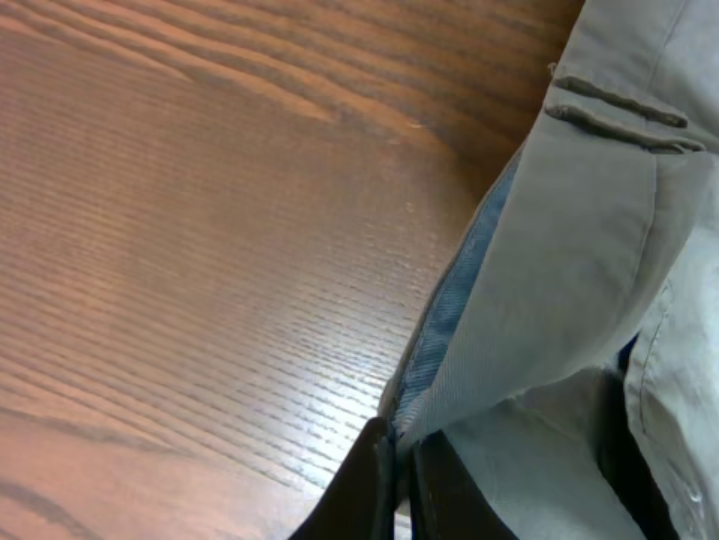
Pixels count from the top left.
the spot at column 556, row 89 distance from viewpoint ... 216 millimeters
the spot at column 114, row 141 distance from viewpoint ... 252 millimeters
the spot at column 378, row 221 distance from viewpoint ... 233 millimeters
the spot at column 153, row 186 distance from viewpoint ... 251 millimeters
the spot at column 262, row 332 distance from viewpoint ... 247 millimeters
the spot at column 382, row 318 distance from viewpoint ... 236 millimeters
